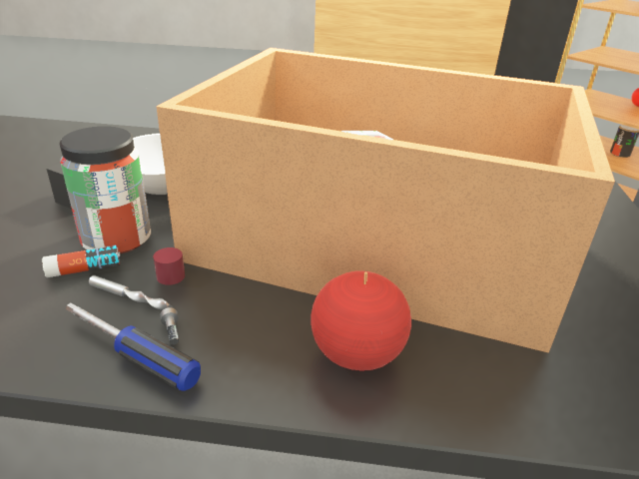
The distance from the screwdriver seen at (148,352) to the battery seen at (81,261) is 16.8 cm.
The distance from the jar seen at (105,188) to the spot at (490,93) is 43.9 cm.
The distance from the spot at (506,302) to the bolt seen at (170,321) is 29.7 cm.
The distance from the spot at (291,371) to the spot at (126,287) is 18.8 cm.
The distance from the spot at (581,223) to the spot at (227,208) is 30.8 cm.
